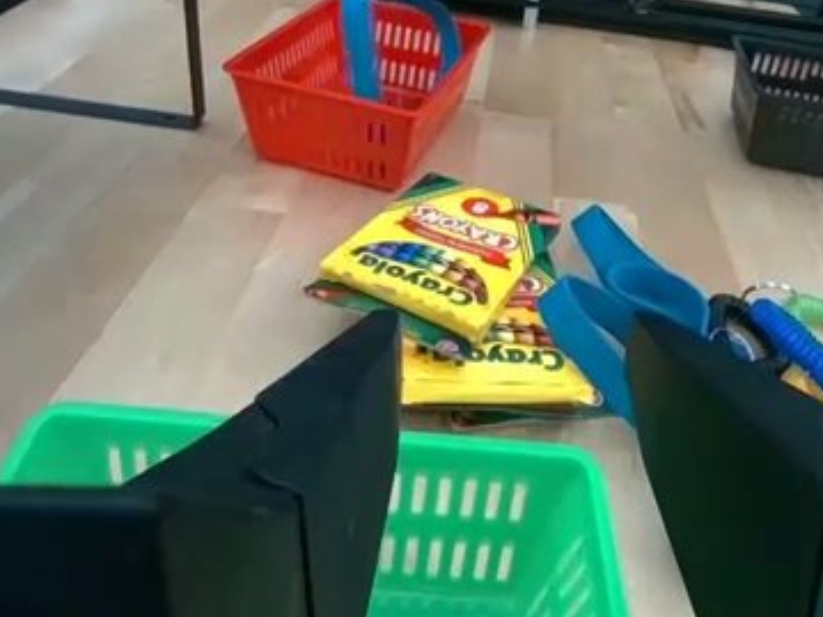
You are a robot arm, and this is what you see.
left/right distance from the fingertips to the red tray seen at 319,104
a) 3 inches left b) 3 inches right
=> a)
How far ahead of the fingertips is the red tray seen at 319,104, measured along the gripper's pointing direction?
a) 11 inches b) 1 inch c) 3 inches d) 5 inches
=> a)
